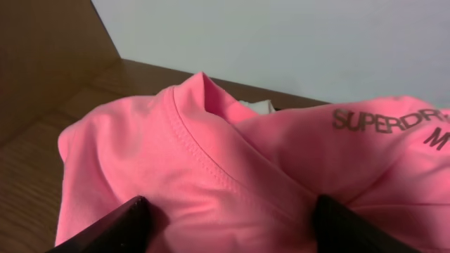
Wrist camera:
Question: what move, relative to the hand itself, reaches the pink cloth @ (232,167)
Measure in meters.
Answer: right by 0.003 meters, up by 0.018 meters, forward by 0.004 meters

